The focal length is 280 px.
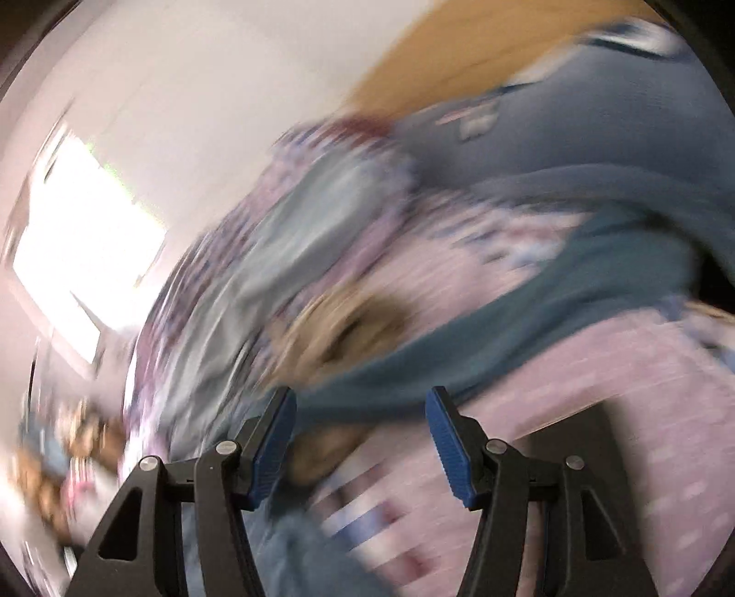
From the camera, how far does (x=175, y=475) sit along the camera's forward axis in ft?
0.202

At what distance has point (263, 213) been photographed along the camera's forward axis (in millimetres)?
776

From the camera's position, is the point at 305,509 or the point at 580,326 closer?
the point at 580,326

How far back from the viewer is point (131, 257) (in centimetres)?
109.4

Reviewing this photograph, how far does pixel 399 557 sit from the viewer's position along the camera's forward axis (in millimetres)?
144

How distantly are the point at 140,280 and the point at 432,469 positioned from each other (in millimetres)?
1498

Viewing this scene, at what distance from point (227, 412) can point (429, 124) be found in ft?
2.732

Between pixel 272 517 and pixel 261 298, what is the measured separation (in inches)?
19.47

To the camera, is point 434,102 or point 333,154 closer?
point 333,154

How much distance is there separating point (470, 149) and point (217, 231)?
31.41 inches

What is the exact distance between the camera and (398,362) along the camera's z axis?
26.4 cm

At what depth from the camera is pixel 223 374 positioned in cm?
62.7

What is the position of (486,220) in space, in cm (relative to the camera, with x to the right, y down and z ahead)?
(18.9, -15.1, 38.4)

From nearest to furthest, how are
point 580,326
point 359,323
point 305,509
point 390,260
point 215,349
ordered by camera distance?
point 580,326 → point 305,509 → point 359,323 → point 390,260 → point 215,349

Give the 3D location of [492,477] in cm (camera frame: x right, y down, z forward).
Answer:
(3.8, 4.6, 6.7)

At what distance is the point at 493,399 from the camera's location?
7.35 inches

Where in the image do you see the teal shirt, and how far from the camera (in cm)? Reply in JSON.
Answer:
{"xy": [528, 331], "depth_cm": 20.6}

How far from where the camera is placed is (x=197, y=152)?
94.0 centimetres
